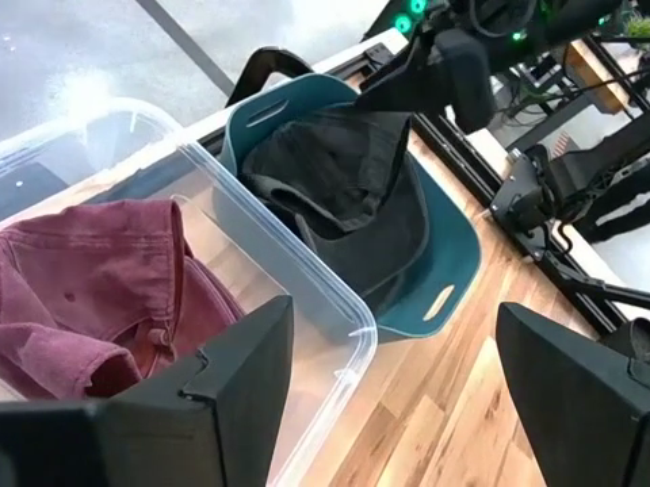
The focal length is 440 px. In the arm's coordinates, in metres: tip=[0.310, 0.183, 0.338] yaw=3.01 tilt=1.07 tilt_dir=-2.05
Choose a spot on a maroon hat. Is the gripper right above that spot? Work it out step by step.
Maroon hat: pixel (87, 298)
Where the gripper would land: (165, 483)
Error right in the picture ≈ -0.095 m
Error up in the picture ≈ 0.107 m
Picture right, in the arm's axes = (cos(yaw), sin(yaw)) = (cos(3.01), sin(3.01)) = (-0.991, 0.131)
Picture up, in the arm's axes = (-sin(yaw), cos(yaw)) = (-0.131, -0.991)
Move = error right * picture right + error up * picture up = -0.095 * (-0.991, 0.131) + 0.107 * (-0.131, -0.991) = (0.080, -0.118) m
New position = tip + move = (0.310, 0.183) + (0.080, -0.118) = (0.390, 0.065) m
Length of the move = sqrt(0.080^2 + (-0.118)^2) = 0.143 m
Lined up (within 0.02 m)? 0.143 >= 0.02, so no
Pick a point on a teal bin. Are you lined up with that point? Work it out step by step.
Teal bin: pixel (442, 272)
Where the gripper would land: (165, 483)
Error right in the picture ≈ 0.239 m
Error up in the picture ≈ 0.230 m
Picture right, in the arm's axes = (cos(yaw), sin(yaw)) = (cos(3.01), sin(3.01)) = (-0.991, 0.131)
Picture up, in the arm's axes = (-sin(yaw), cos(yaw)) = (-0.131, -0.991)
Move = error right * picture right + error up * picture up = 0.239 * (-0.991, 0.131) + 0.230 * (-0.131, -0.991) = (-0.267, -0.197) m
New position = tip + move = (0.310, 0.183) + (-0.267, -0.197) = (0.043, -0.014) m
Length of the move = sqrt((-0.267)^2 + (-0.197)^2) = 0.332 m
Lined up (within 0.02 m)? 0.332 >= 0.02, so no
